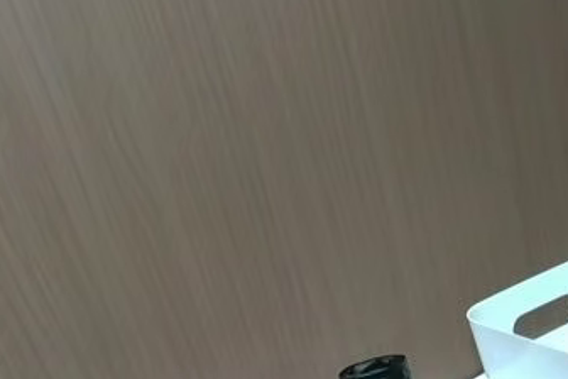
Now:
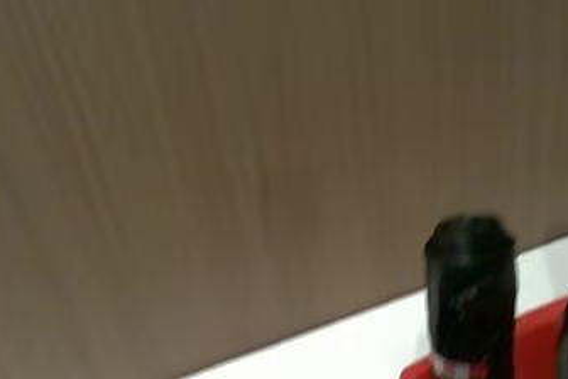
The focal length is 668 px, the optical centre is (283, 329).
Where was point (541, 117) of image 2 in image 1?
[349, 329]
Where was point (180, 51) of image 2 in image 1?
[17, 340]
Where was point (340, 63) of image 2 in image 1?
[157, 323]
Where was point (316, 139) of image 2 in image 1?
out of view
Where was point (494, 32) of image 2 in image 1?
[286, 275]
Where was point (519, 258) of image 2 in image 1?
out of view
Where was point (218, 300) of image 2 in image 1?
out of view
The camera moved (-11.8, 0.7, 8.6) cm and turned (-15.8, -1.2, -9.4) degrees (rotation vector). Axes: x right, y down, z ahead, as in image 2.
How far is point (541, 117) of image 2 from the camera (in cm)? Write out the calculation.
In image 1: (349, 329)
Lens distortion: small
Corrected for the turn = (349, 329) rotated by (15.8, 1.2, 9.4) degrees = (381, 153)
Disparity in x = 381 - 541 = -160 px
Pixels from centre = 381 - 283 = 98 px
Depth = (focal length · move right - pixels from centre · move ahead) / disparity = (668 · (-11.8) - 98 · 8.6) / (-160) = (-7882.4 - 842.8) / (-160) = -8725.2 / (-160) = 54.5 cm
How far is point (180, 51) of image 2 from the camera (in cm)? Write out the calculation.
In image 1: (17, 340)
Lens distortion: small
Corrected for the turn = (17, 340) rotated by (15.8, 1.2, 9.4) degrees = (39, 108)
Disparity in x = 39 - 180 = -141 px
Pixels from centre = 39 - 283 = -244 px
Depth = (focal length · move right - pixels from centre · move ahead) / disparity = (668 · (-11.8) - (-244) · 8.6) / (-141) = (-7882.4 - (-2098.4)) / (-141) = -5784 / (-141) = 41.0 cm
